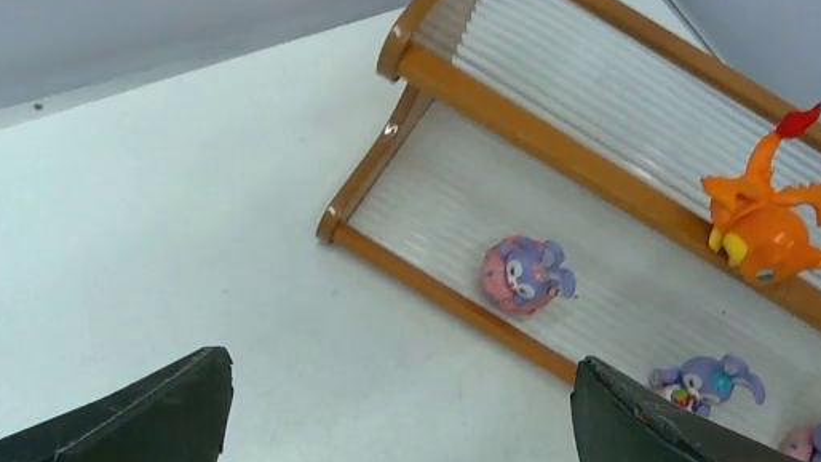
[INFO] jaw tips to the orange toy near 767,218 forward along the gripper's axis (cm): 14.9
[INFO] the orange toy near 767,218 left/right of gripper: right
